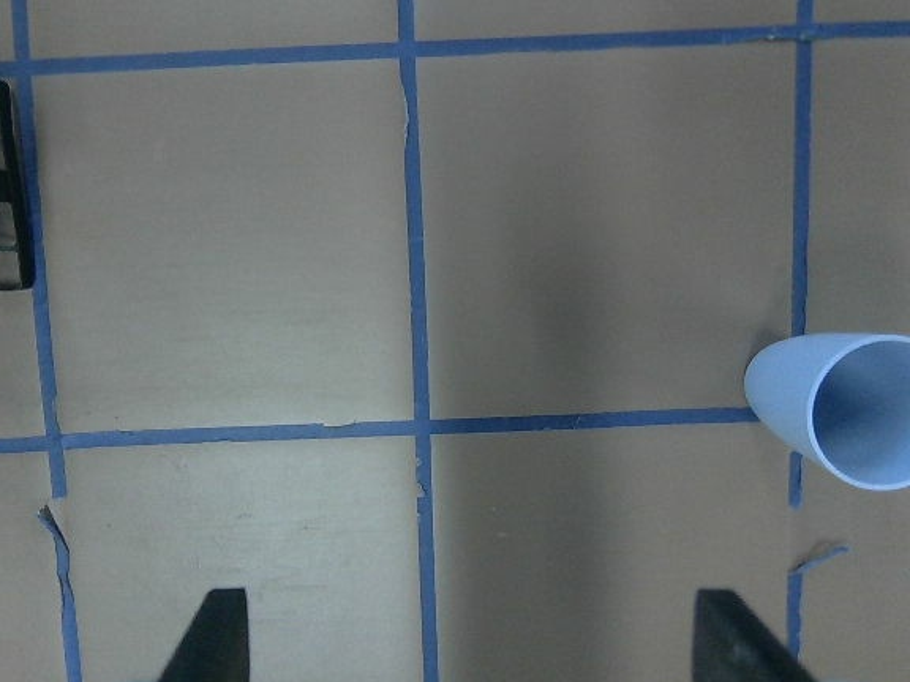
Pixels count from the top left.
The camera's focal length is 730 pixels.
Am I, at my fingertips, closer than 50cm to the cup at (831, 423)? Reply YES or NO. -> YES.
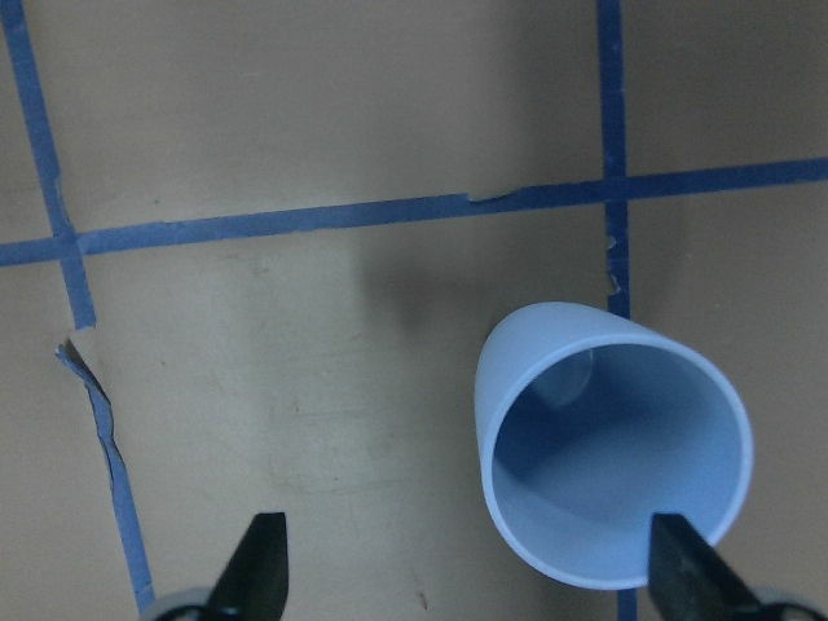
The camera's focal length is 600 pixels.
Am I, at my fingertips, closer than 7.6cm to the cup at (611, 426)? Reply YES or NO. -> NO.
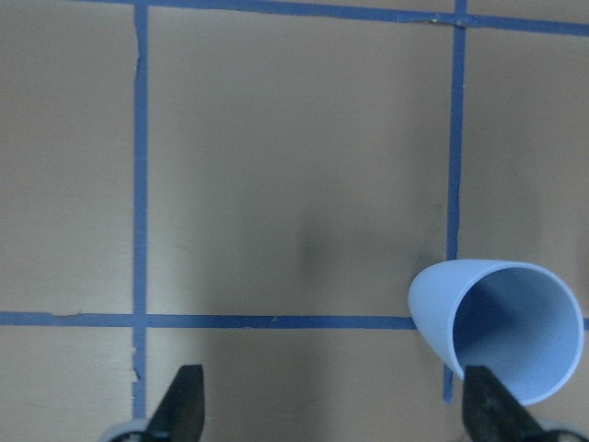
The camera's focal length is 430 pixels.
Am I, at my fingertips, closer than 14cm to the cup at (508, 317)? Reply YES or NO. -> NO.
